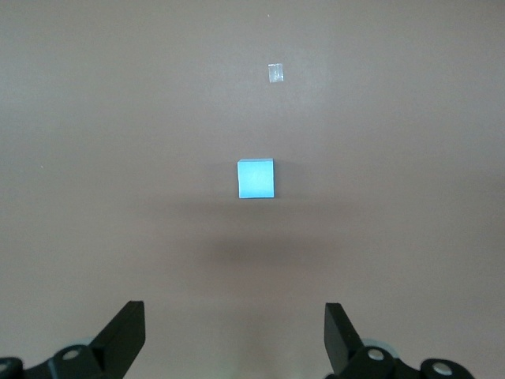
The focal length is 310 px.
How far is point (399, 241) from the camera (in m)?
0.571
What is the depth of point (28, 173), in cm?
57.9
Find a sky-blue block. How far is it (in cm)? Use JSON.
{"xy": [255, 171], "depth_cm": 54.5}
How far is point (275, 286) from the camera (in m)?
0.599
